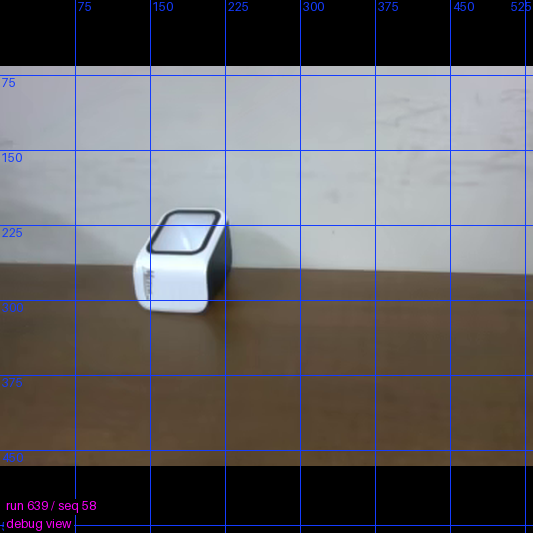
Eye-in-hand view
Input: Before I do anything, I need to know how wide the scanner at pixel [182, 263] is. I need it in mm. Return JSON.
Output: {"estimate_mm": 117}
